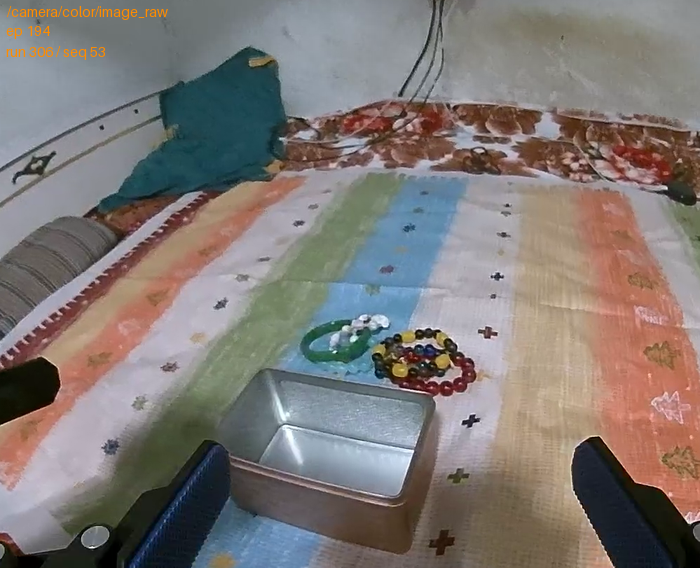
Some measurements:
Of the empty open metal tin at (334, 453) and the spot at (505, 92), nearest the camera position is the empty open metal tin at (334, 453).
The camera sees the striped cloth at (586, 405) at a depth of 323mm.
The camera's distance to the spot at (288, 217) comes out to 745mm.
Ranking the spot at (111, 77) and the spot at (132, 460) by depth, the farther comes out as the spot at (111, 77).
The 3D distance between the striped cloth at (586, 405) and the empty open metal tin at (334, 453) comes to 221mm.
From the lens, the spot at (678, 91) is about 769mm away.
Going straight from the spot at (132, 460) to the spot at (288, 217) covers 496mm.
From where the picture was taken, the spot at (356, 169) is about 915mm away.
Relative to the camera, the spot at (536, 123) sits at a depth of 911mm.
